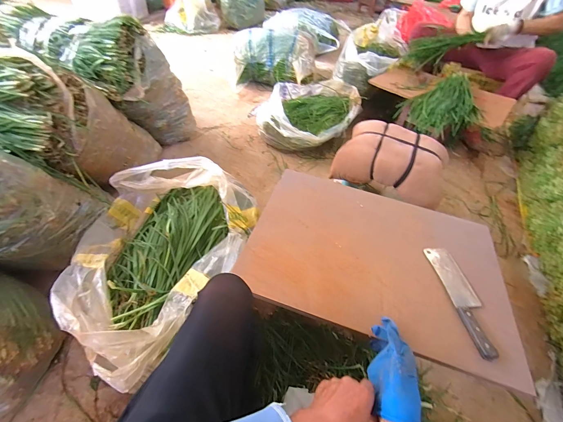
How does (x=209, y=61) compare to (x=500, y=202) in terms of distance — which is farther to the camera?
(x=209, y=61)

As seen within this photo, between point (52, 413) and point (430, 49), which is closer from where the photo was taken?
point (52, 413)

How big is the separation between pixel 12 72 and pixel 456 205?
165.0cm

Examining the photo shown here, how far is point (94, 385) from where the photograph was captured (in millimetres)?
689

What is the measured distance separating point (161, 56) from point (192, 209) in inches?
28.99

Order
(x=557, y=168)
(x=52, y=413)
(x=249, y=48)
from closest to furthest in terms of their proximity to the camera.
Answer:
(x=52, y=413) → (x=557, y=168) → (x=249, y=48)

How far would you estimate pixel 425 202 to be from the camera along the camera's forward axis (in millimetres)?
903

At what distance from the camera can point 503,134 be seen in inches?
70.03

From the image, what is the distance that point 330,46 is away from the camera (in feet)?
7.891

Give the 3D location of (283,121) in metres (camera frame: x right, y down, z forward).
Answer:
(0.011, -0.436, 1.314)

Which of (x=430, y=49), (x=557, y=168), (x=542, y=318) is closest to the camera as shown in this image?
(x=542, y=318)

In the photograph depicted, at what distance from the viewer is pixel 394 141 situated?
93.2cm

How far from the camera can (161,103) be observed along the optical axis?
3.849ft

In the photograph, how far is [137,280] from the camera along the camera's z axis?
61.3cm

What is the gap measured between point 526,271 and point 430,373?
25.66 inches

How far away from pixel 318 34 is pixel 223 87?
917 millimetres

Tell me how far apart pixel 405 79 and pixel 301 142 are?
72.2cm

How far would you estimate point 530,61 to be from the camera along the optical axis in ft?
4.417

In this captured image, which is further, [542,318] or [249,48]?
[249,48]

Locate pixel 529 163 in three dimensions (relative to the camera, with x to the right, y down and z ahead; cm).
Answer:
(130.6, -25.1, 142.3)

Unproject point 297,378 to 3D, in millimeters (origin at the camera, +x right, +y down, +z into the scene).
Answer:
(39, 418, 674)

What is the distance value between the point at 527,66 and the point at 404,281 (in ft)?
4.959

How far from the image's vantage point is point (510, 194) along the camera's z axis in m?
1.381
